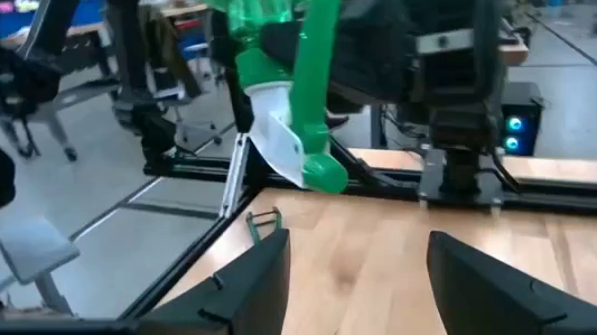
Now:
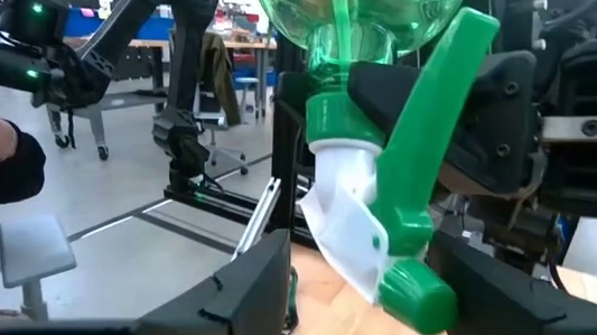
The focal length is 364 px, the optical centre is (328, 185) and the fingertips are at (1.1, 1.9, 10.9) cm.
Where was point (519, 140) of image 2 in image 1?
[394, 59]
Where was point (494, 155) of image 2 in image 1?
[380, 73]
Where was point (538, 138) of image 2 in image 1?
[413, 54]
